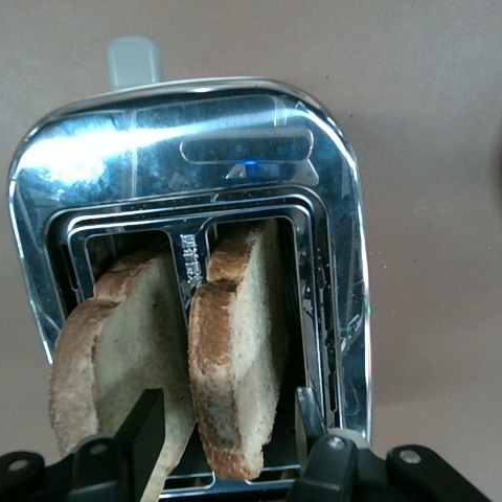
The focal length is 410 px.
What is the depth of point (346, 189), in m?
0.16
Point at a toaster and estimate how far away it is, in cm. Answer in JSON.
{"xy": [124, 169], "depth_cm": 15.8}
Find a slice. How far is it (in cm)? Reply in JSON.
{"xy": [238, 337], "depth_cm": 14.8}
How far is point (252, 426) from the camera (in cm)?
15.7
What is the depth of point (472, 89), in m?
0.32
